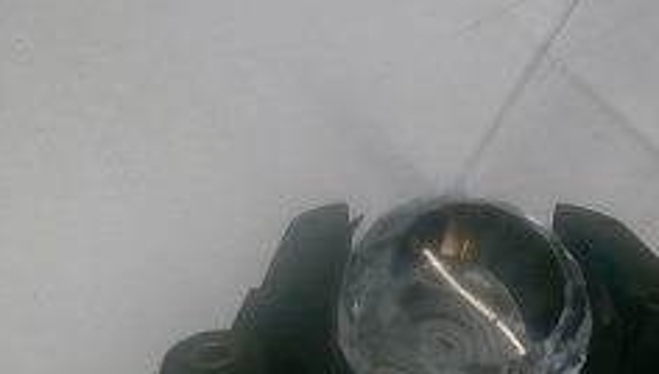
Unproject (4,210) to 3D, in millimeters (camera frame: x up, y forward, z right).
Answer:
(-7, 178, -88)

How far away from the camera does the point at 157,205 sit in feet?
0.58

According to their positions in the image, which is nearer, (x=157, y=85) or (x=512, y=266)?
(x=512, y=266)

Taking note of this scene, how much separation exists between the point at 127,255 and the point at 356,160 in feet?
0.23

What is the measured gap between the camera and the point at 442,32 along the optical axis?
0.22 m

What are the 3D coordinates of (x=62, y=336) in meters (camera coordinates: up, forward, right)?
(-0.038, 0.157, -0.066)

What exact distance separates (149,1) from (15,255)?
0.330 feet

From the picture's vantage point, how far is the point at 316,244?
94mm

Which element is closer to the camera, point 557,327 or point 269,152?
point 557,327

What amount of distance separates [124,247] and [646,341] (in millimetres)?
138

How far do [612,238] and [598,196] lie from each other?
9.8 centimetres

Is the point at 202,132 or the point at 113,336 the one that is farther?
the point at 202,132

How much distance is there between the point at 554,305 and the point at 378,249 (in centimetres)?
2.8

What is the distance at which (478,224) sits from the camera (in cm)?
9.2

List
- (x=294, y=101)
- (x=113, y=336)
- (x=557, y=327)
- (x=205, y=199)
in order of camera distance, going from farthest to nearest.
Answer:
(x=294, y=101) → (x=205, y=199) → (x=113, y=336) → (x=557, y=327)

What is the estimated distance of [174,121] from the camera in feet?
0.64

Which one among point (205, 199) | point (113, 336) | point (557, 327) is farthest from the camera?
point (205, 199)

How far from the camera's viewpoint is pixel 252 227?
0.17 meters

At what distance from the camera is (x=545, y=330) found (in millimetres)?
83

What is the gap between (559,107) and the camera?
0.649 ft

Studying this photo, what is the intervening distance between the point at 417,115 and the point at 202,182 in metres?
0.07

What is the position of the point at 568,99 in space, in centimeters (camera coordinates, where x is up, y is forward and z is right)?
(3.0, 20.0, 8.1)

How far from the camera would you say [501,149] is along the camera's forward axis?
7.41 inches
